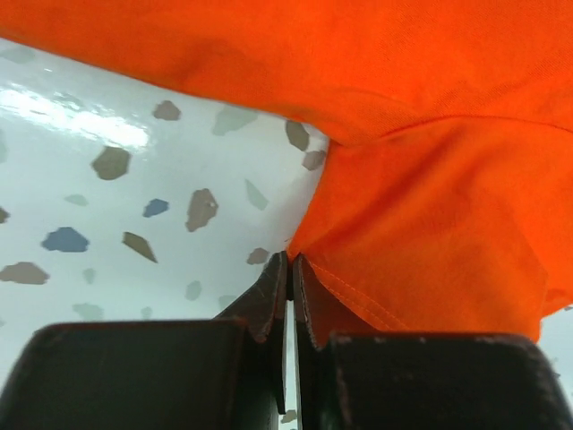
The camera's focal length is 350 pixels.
What is the distance between the camera and the surface at column 61, row 76 (cm)? Number only. 12.5
need distance the surface at column 150, row 116 to the surface at column 260, row 308
Measure in cm. Number only. 9.0
camera to the surface at column 476, row 124 distance pls
Measure in cm. Number only. 14.3
In this picture, how far from the camera is the surface at column 153, row 21 (cm)? Number only. 11.9
I want to know how far the surface at column 260, row 308 is from the camera. Measure in cm. Number only. 8.8
For this image, determine the depth of the surface at column 83, row 251. Measure in cm. Number only. 15.3
I want to know how far the surface at column 163, row 81 is from the camera. Measure in cm. Number only. 12.8
